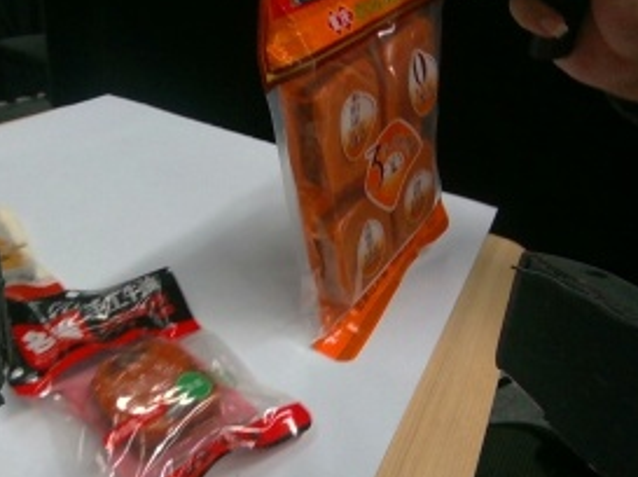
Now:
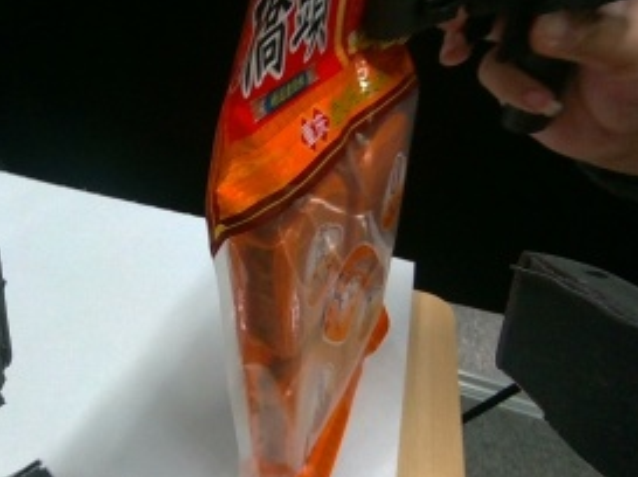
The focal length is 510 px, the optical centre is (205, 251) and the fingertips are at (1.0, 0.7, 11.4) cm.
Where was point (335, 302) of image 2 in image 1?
[376, 168]
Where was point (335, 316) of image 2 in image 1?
[378, 180]
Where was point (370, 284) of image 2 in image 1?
[415, 167]
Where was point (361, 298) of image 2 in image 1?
[406, 175]
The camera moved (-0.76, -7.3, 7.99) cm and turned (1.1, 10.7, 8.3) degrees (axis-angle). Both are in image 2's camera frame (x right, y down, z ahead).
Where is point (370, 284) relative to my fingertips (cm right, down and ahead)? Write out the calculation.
Same point in image 1: (415, 167)
Lens distortion: small
Without the rotation = (415, 167) rotated by (-1.1, -10.7, -8.3) degrees = (298, 160)
Disparity in y = 160 - 284 = -124 px
Pixels from centre = 160 - 251 = -91 px
Depth = (focal length · move down - pixels from centre · move ahead) / disparity = (510 · (-7.3) - (-91) · 7.99) / (-124) = (-3723 - (-727.09)) / (-124) = -2995.91 / (-124) = 24.2 cm
Right of the camera = (x - centre x) · depth / focal length = (370 - 205) · 24.2 / 510 = 7.8 cm
Down from the camera = (y - centre y) · depth / focal length = (284 - 251) · 24.2 / 510 = 1.6 cm
From the fingertips = (right, down, depth) - fingertips = (7.8, 1.6, 24.2) - (1.0, 0.7, 11.4) = (6.8, 0.9, 12.8) cm
Between the fingers? no
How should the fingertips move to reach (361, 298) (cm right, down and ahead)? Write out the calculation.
Same point in image 1: (406, 175)
Lens distortion: small
Without the rotation = (406, 175) rotated by (-1.1, -10.7, -8.3) degrees = (291, 169)
Disparity in y = 169 - 298 = -129 px
Pixels from centre = 169 - 251 = -82 px
Depth = (focal length · move down - pixels from centre · move ahead) / disparity = (510 · (-7.3) - (-82) · 7.99) / (-129) = (-3723 - (-655.18)) / (-129) = -3067.82 / (-129) = 23.8 cm
Right of the camera = (x - centre x) · depth / focal length = (361 - 205) · 23.8 / 510 = 7.3 cm
Down from the camera = (y - centre y) · depth / focal length = (298 - 251) · 23.8 / 510 = 2.2 cm
From the fingertips = (right, down, depth) - fingertips = (7.3, 2.2, 23.8) - (1.0, 0.7, 11.4) = (6.3, 1.5, 12.4) cm
Between the fingers? no
